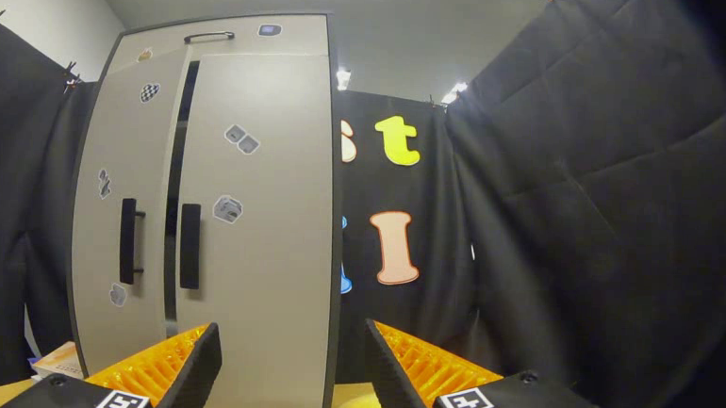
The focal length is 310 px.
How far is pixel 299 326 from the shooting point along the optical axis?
42.2 centimetres

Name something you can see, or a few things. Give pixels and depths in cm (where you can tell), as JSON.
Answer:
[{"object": "narrow dark slit", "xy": [175, 182]}, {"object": "cabinet", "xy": [252, 230], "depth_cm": 41.5}]

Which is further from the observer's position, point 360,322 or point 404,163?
point 404,163

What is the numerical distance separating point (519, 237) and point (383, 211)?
51.0 cm

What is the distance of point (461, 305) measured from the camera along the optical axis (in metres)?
1.086

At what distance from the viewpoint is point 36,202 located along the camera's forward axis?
727 mm

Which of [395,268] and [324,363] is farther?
[395,268]

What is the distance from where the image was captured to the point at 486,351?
37.06 inches

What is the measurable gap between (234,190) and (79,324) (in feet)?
1.413

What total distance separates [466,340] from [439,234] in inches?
19.72

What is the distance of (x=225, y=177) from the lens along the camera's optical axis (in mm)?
414

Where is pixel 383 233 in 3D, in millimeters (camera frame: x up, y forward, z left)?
(-118, 1089, -75)

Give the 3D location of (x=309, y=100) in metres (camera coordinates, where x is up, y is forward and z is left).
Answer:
(0.197, 0.476, 0.083)

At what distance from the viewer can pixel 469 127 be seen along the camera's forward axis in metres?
1.198

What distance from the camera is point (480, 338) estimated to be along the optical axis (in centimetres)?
100.1

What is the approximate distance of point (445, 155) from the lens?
130.7cm

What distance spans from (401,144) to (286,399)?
1125 mm
